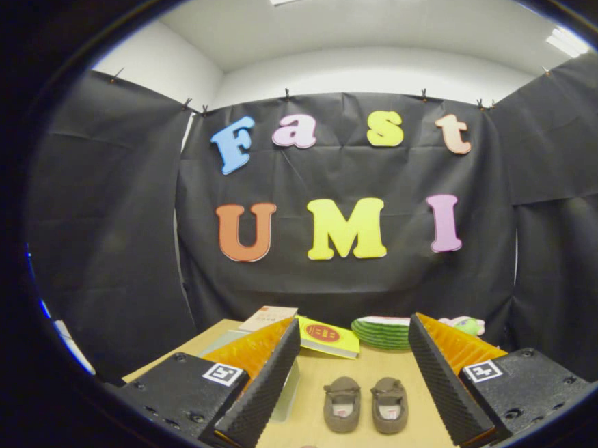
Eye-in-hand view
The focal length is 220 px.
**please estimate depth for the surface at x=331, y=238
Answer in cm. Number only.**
103.1

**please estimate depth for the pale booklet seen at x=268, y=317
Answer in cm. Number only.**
83.2

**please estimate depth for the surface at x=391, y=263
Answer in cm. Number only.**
94.0

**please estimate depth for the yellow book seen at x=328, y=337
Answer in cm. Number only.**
70.7

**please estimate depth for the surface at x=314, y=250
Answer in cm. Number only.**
103.4

